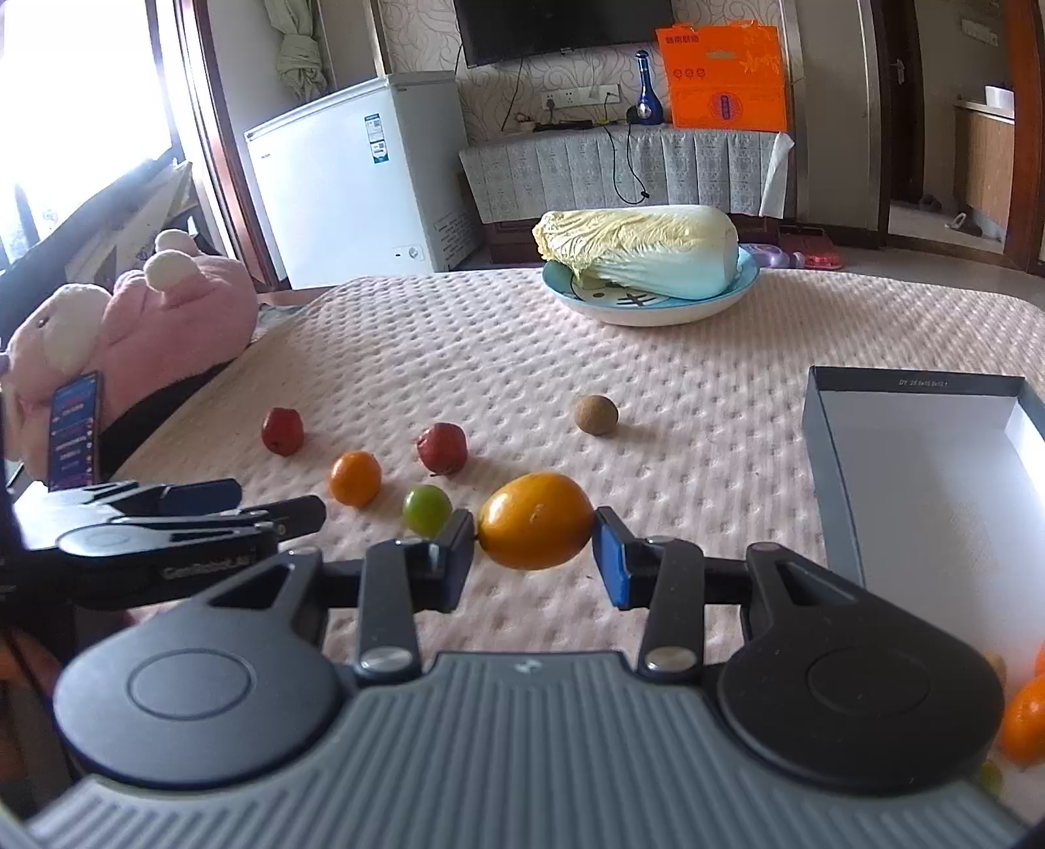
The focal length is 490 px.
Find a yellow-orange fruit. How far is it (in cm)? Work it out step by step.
Location: (535, 520)
Opposite edges: (482, 551), (586, 496)
Apparent size = √((586 − 482)² + (551 − 496)²) = 118 px
True size ≈ 3.3 cm
Depth = focal length × true size / apparent size = 490 × 3.3 / 118 = 13.7 cm
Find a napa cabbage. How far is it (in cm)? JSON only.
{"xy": [637, 251], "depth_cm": 39.4}
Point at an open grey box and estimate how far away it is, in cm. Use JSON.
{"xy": [825, 457], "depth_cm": 20.2}
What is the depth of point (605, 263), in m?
0.418
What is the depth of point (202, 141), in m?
1.654
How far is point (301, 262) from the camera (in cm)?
199.9
